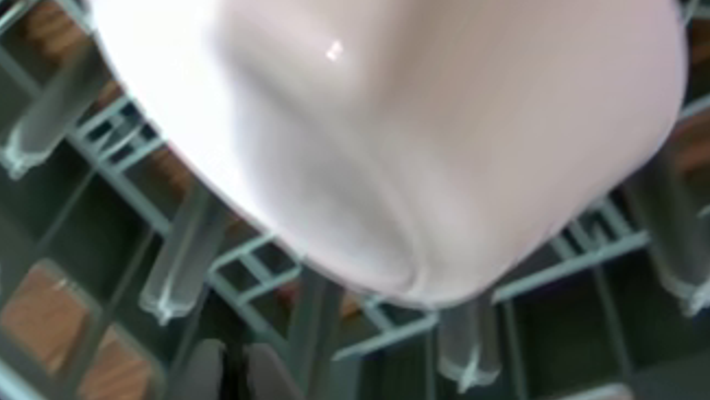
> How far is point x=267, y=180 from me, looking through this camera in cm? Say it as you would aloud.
thirteen centimetres
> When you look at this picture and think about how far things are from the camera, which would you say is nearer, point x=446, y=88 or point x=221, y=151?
point x=446, y=88
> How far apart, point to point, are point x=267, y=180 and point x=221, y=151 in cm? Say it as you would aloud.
one centimetre
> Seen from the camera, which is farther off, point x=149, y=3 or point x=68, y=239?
point x=68, y=239
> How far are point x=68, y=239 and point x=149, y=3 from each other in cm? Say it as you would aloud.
fourteen centimetres
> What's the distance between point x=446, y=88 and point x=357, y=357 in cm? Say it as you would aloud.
twenty centimetres
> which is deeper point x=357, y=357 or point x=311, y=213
point x=357, y=357
